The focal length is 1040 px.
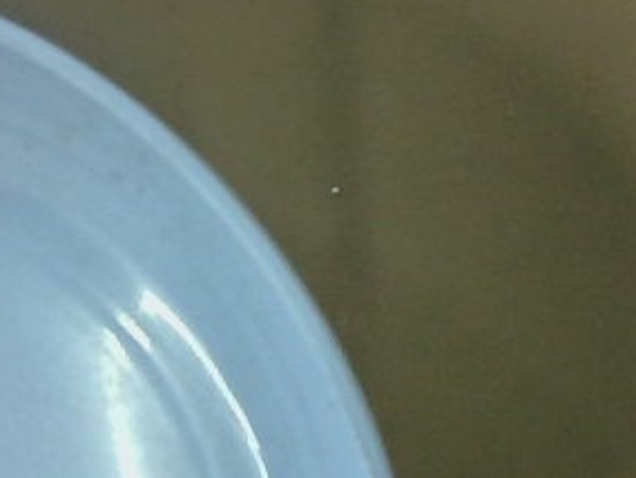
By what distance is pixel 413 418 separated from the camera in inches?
8.59

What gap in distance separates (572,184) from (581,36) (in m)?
0.028

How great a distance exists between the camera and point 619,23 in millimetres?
196

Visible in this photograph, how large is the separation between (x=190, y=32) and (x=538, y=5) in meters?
0.069

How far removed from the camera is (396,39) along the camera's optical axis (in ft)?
0.668

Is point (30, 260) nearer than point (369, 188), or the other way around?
point (30, 260)

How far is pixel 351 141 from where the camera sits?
209mm

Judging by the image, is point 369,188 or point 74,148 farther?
point 369,188

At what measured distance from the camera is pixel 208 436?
0.585 feet

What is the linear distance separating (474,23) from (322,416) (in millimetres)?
83

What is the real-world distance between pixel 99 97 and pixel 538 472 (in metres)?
0.117

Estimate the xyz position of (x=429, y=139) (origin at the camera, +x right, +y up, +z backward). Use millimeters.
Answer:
(22, 20, -206)

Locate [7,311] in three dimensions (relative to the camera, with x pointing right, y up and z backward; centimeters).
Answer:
(-5.4, -1.3, -18.1)

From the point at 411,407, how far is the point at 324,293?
0.030 metres

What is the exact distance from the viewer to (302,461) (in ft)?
0.565

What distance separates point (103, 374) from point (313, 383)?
0.126ft

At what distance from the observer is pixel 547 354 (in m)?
0.211

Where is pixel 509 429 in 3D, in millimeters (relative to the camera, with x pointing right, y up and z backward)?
(40, -40, -215)

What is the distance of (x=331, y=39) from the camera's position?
20.6 cm

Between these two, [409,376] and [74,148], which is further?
[409,376]

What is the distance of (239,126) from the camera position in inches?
8.35
